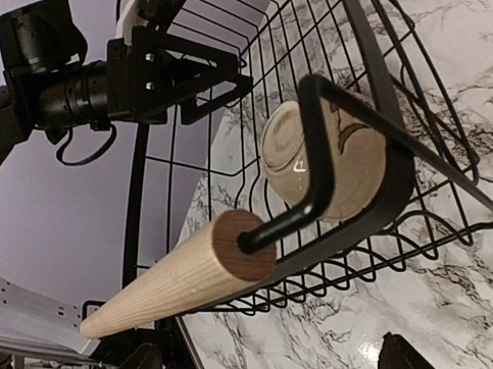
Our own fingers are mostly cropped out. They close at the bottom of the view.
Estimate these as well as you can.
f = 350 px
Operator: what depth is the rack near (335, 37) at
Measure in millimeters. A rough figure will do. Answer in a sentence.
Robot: The image puts the rack at a depth of 386 mm.
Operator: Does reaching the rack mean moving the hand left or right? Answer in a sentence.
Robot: Horizontally, the rack is offset from the gripper to the right.
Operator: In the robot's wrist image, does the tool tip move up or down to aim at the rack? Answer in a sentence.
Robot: For the jaws to point directly at the rack, the camera frame direction is up.
